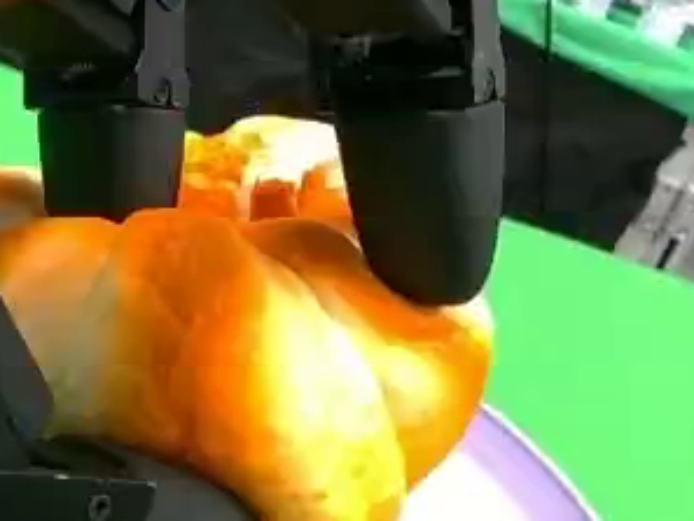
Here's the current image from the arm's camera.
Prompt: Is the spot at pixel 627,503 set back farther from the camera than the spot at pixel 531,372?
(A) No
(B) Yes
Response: A

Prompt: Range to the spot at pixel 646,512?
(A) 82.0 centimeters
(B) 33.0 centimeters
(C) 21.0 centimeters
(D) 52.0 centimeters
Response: B

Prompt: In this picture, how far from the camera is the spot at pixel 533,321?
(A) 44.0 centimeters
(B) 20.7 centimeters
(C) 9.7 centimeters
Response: A

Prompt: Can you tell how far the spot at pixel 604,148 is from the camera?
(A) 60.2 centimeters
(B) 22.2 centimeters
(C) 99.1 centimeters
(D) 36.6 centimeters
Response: C

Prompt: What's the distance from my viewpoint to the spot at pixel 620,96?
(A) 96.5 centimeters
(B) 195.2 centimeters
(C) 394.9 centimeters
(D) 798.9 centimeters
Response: A

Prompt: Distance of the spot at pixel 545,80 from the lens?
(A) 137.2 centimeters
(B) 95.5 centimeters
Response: B

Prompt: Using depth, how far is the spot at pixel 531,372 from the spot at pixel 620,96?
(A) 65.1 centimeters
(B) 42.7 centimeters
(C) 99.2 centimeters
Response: A

